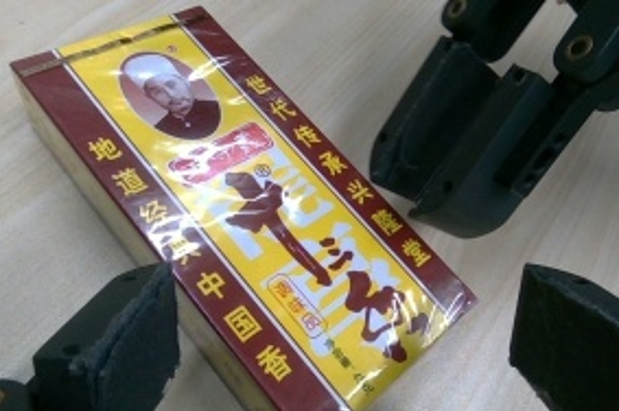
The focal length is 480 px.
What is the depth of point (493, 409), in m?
0.135
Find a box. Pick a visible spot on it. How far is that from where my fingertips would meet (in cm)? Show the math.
Where the fingertips would meet: at (344, 294), depth ≈ 11.4 cm
Box: at (322, 296), depth ≈ 11.1 cm
Ahead = object depth − fingertip depth = 11.1 − 11.4 = -0.3 cm
Right of the fingertips ≈ -0.5 cm
Down from the fingertips ≈ 0.0 cm
Total distance = √(ahead² + right² + down²) = √((-0.3)² + (-0.5)² + 0.0²) = 0.6 cm
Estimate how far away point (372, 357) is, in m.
0.108
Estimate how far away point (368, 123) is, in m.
0.174
